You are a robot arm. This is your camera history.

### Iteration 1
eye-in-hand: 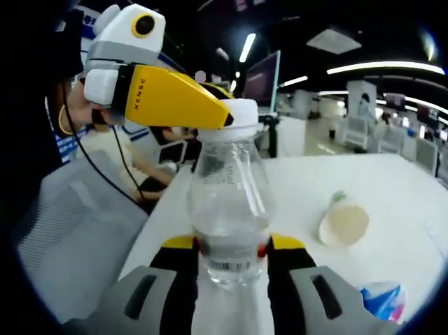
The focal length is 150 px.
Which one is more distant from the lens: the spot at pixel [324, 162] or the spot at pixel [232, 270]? the spot at pixel [324, 162]
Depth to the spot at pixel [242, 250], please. ~8.7 cm
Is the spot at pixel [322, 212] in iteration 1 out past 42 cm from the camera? no
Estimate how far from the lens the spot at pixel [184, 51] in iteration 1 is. ~275.9 cm

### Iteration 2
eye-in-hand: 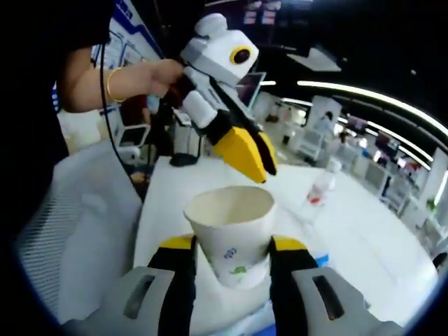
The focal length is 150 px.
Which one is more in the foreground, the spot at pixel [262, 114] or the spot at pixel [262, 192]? the spot at pixel [262, 192]
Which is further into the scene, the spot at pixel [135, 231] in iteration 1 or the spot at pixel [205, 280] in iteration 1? the spot at pixel [135, 231] in iteration 1

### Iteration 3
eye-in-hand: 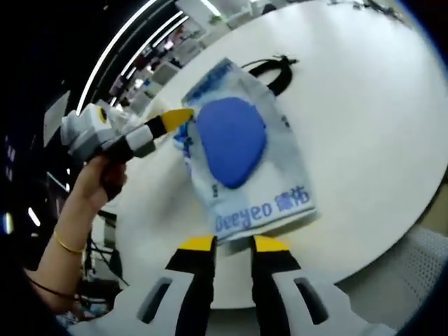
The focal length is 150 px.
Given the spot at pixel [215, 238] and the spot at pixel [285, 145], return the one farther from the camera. the spot at pixel [285, 145]
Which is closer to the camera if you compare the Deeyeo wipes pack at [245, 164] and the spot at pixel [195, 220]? the Deeyeo wipes pack at [245, 164]

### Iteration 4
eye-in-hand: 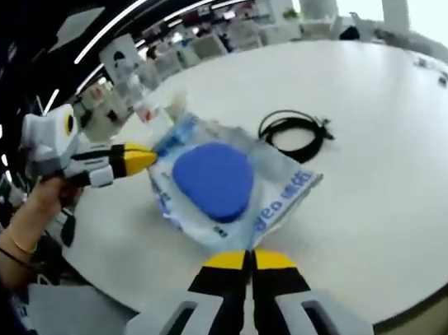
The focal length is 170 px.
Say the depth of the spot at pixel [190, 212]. ~16.9 cm
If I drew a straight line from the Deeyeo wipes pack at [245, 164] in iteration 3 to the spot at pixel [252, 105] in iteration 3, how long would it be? ~6.5 cm
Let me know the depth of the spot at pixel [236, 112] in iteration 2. ~15.4 cm
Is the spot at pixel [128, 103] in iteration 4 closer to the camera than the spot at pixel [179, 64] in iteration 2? no
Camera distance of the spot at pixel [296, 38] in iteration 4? ~226.7 cm
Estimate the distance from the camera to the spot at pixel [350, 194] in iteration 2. ~56.2 cm
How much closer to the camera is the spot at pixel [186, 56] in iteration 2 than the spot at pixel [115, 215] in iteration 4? 18.7 cm
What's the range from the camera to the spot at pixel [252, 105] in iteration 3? ~14.6 cm
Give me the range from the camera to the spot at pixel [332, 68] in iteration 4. ~41.1 cm
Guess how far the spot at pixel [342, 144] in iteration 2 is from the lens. ~220.9 cm
